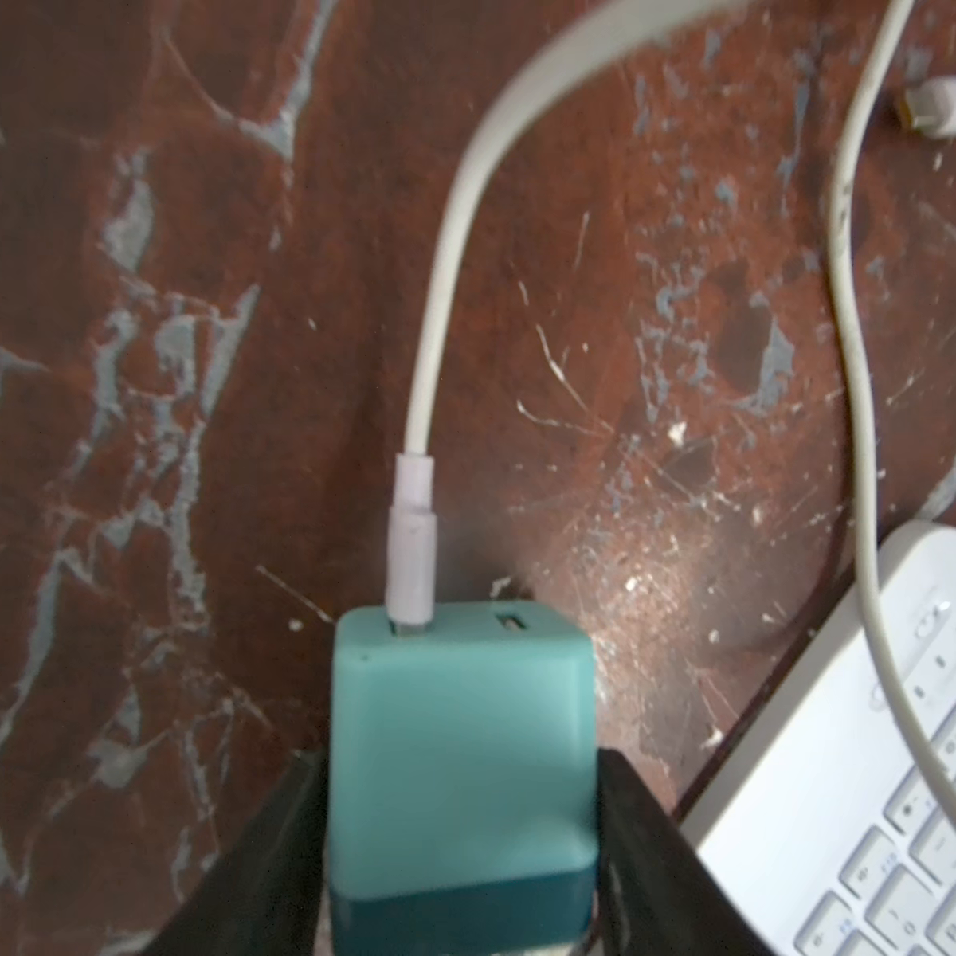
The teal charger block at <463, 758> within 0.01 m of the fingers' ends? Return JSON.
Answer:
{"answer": false}
